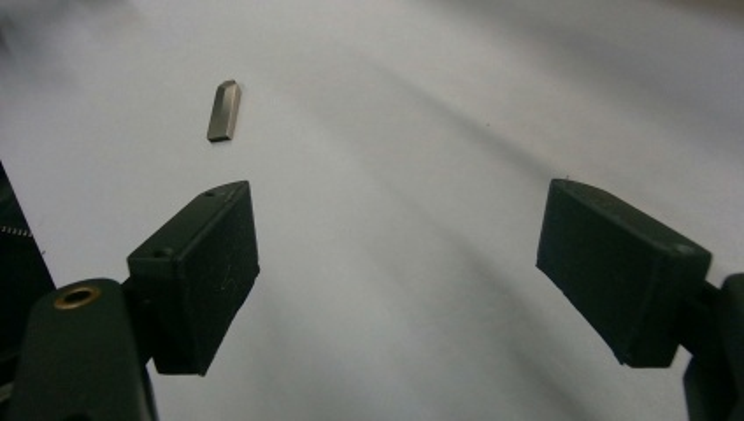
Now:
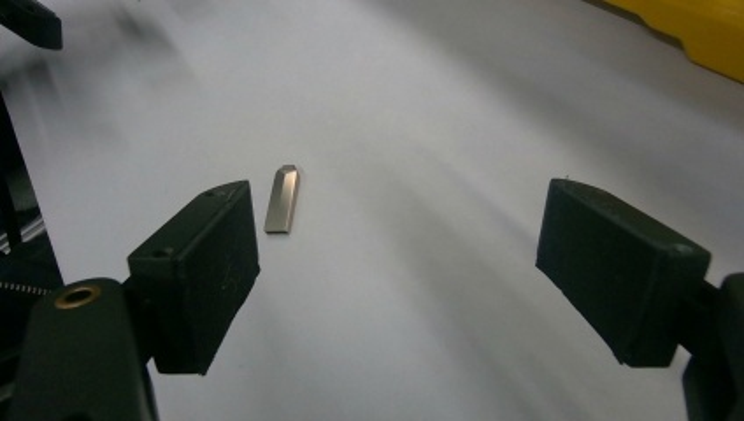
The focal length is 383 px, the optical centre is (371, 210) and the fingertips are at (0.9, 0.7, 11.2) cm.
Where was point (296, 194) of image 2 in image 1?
[237, 105]
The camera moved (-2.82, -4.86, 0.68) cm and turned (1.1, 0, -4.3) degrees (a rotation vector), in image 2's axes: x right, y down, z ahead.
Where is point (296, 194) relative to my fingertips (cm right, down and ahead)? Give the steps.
Match in image 1: (237, 105)
Lens distortion: small
Corrected for the turn = (237, 105) rotated by (-1.1, 0, 4.3) degrees = (246, 103)
Shift in y = 103 - 194 = -91 px
Pixels from centre = 103 - 210 = -107 px
Depth = (focal length * move down - pixels from centre * move ahead) / shift = (383 * (-4.86) - (-107) * 0.68) / (-91) = (-1861.38 - (-72.76)) / (-91) = -1788.62 / (-91) = 19.7 cm
Right of the camera = (x - centre x) * depth / focal length = (296 - 371) * 19.7 / 383 = -3.9 cm
Down from the camera = (y - centre y) * depth / focal length = (194 - 210) * 19.7 / 383 = -0.8 cm
From the fingertips = (right, down, depth) - fingertips = (-3.9, -0.8, 19.7) - (0.9, 0.7, 11.2) = (-4.8, -1.5, 8.5) cm
If I closed now, would that point be between the fingertips? no
